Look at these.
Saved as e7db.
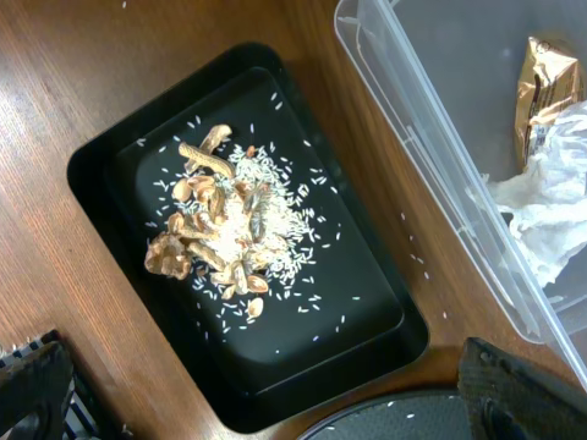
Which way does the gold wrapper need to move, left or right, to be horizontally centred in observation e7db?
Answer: left
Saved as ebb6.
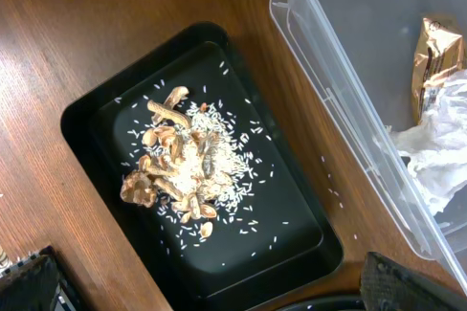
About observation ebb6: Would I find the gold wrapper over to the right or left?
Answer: right
